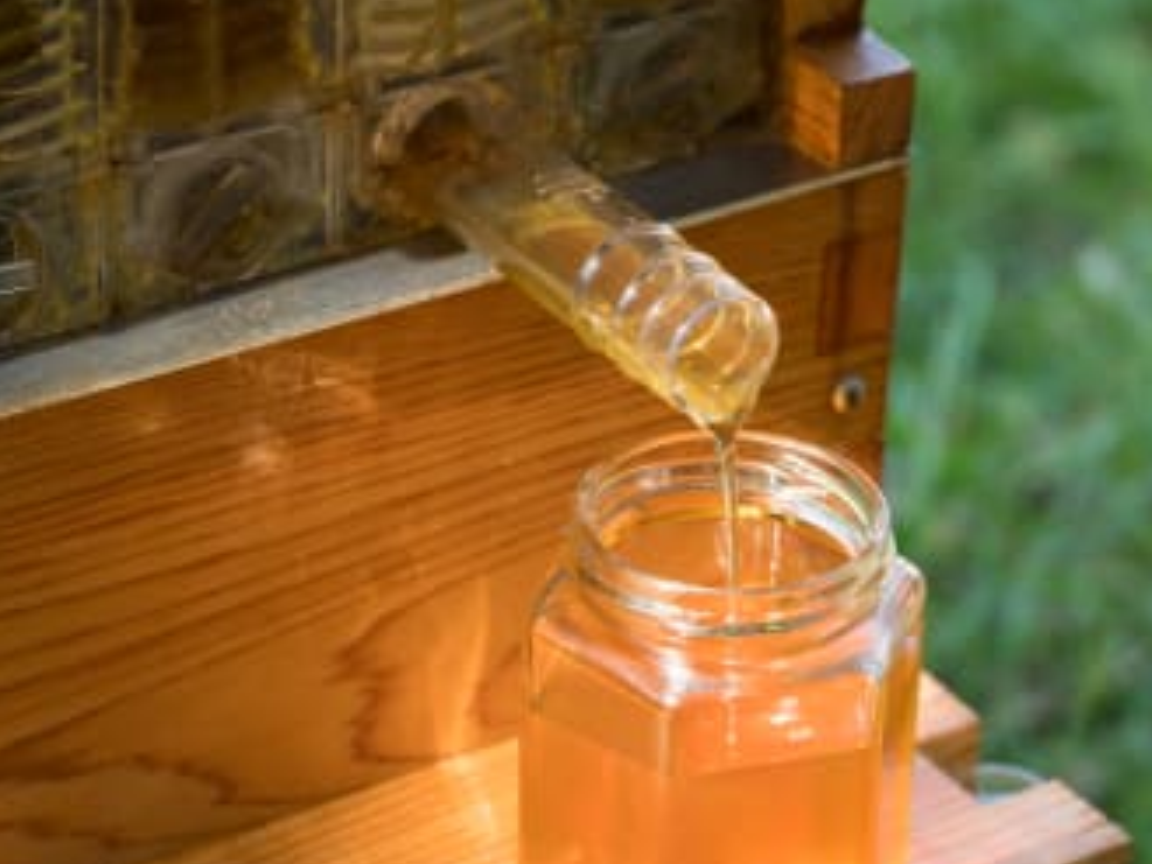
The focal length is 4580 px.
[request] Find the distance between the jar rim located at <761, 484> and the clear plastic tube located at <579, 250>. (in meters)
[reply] 0.065 m
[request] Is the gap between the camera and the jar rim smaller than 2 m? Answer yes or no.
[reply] yes
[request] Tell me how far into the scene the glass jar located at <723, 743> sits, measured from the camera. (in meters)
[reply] 0.851 m
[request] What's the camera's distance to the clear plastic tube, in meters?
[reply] 0.870 m
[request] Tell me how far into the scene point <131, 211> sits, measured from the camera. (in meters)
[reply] 0.859 m
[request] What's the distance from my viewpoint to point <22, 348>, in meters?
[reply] 0.857 m
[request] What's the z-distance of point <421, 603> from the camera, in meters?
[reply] 0.924 m
